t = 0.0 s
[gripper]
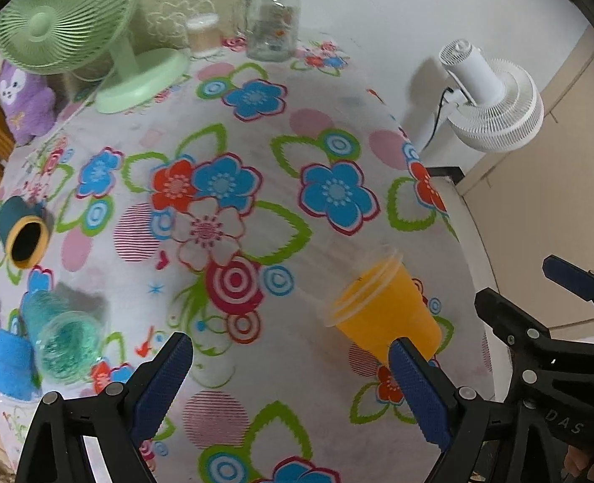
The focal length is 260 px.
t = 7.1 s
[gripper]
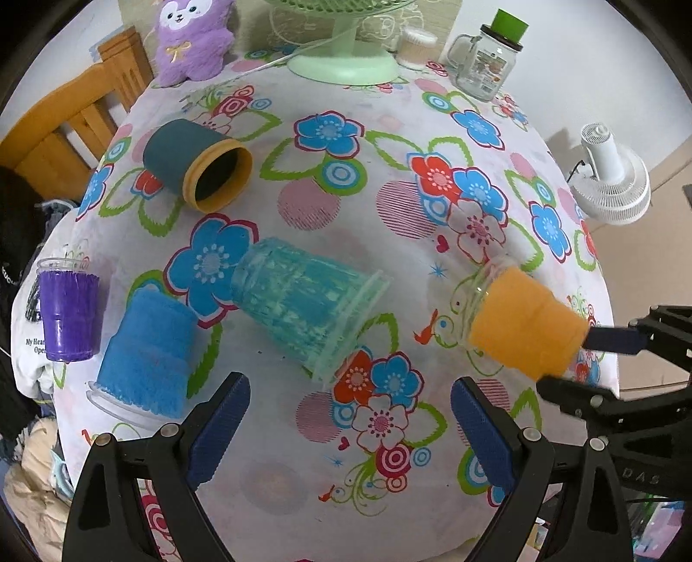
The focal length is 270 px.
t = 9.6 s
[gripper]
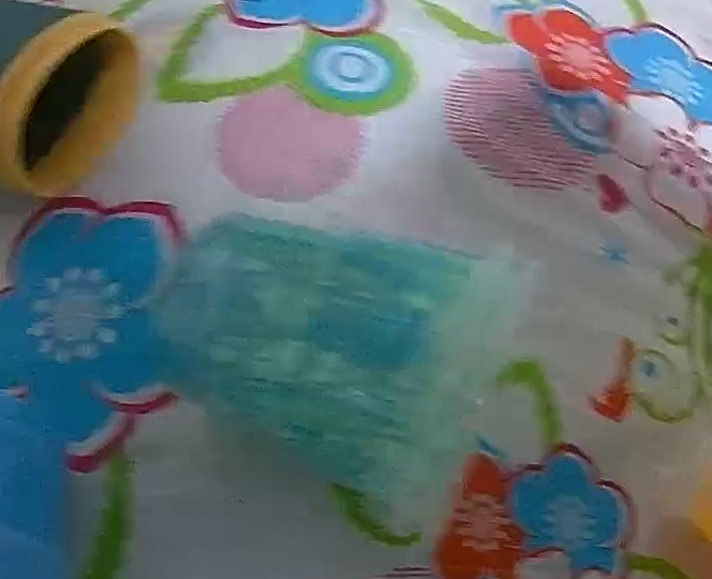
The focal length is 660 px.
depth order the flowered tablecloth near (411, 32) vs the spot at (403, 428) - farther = flowered tablecloth near (411, 32)
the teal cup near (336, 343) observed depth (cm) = 13.7
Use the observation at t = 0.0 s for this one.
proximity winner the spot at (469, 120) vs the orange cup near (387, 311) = orange cup near (387, 311)
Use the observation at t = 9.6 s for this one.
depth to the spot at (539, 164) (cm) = 24.2
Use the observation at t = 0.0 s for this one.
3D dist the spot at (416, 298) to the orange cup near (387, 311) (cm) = 2.8
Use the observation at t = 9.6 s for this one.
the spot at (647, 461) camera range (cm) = 19.3
